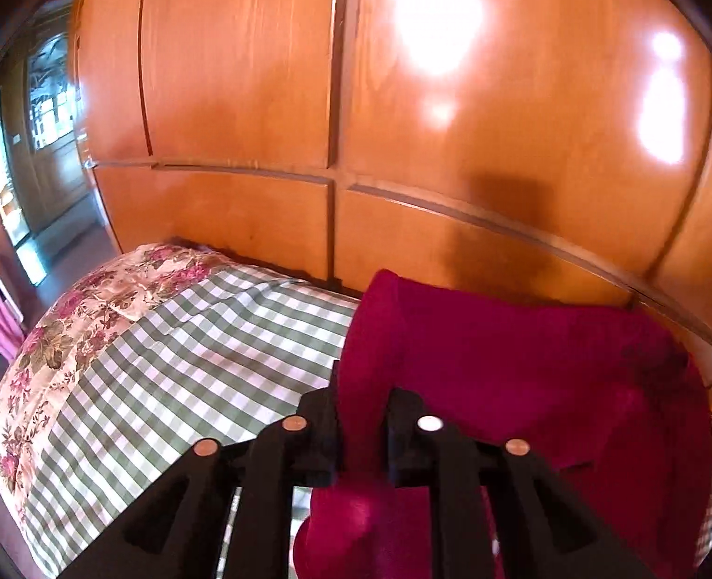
Please tell me whether the spot at pixel (199, 170) or the spot at pixel (375, 452) is farther from the camera. Answer in JSON.
Answer:
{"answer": "spot at pixel (199, 170)"}
How far is the spot at pixel (390, 59) from where the picture was taken? [cm] Answer in JSON.
Answer:
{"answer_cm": 22.2}
The spot at pixel (390, 59) is how far from the spot at pixel (375, 452)? [cm] Answer in JSON.
Answer:
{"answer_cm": 31.8}
Guess how far the spot at pixel (251, 157) is from the lens. [cm] Answer in JSON.
Answer:
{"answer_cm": 35.8}
Could you check which is nearer to the camera, the spot at pixel (481, 118) or the spot at pixel (311, 150)? Answer in JSON.
Answer:
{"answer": "spot at pixel (481, 118)"}
